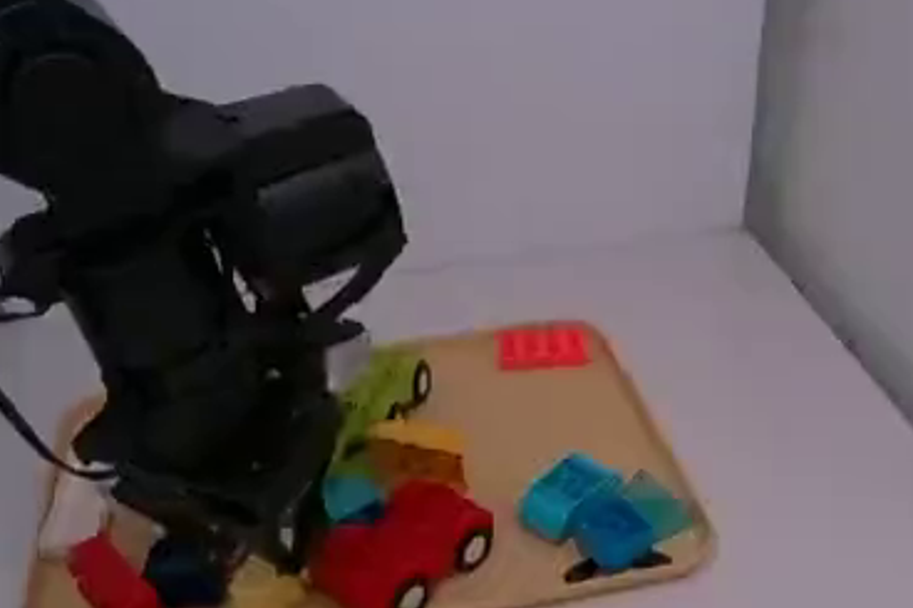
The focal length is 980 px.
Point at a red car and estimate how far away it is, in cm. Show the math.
Location: (400, 549)
Endpoints: (333, 597), (477, 504)
Apparent size = √((477 - 333)² + (597 - 504)²) = 171 px
True size ≈ 9.3 cm
Depth = focal length · true size / apparent size = 980 · 9.3 / 171 = 53.3 cm
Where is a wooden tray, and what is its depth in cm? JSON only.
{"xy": [532, 423], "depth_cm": 65.2}
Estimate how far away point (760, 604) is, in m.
0.527
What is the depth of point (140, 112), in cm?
31.9
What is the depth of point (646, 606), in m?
0.528
